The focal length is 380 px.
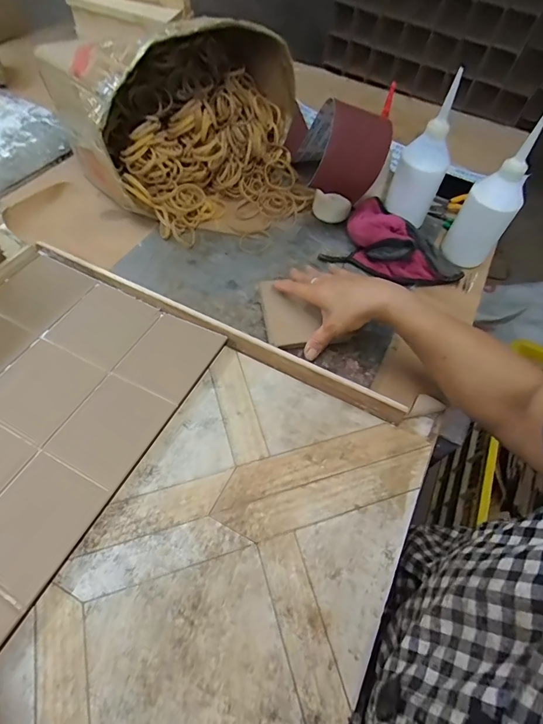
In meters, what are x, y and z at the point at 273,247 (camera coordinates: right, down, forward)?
(0.003, -0.178, 0.596)

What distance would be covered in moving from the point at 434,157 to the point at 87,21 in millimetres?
825

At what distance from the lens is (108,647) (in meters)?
0.33

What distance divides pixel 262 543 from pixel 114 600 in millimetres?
140

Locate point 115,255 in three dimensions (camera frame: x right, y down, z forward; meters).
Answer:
(-0.238, -0.162, 0.583)

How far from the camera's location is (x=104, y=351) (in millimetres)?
479

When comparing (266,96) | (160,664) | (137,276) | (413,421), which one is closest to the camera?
(160,664)

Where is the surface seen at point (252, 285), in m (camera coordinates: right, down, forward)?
(-0.028, -0.112, 0.556)

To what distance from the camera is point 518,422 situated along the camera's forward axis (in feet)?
1.25

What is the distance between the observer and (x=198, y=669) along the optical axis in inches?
12.67

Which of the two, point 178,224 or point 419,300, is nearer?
point 419,300

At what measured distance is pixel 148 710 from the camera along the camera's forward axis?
306mm

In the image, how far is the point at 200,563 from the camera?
1.182 ft

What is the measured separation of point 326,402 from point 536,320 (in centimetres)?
125.9

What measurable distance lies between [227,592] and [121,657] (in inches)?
3.87

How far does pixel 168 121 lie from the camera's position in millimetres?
585

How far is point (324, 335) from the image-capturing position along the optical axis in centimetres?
45.5

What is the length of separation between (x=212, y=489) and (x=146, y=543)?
0.08 meters

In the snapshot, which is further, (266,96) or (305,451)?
(266,96)

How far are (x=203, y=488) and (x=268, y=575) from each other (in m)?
0.10

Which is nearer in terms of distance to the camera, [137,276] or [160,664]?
[160,664]

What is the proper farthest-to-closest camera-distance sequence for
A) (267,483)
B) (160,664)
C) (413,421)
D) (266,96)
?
(266,96) > (413,421) > (267,483) > (160,664)

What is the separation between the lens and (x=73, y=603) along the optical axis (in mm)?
340
